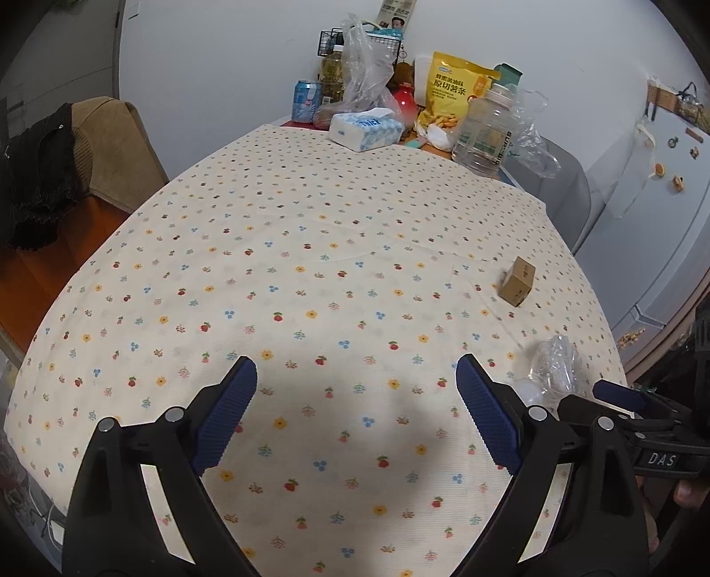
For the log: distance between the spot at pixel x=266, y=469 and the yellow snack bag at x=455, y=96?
88.4 centimetres

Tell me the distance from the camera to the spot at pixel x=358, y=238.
28.5 centimetres

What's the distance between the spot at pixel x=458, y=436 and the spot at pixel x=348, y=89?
72.5 centimetres

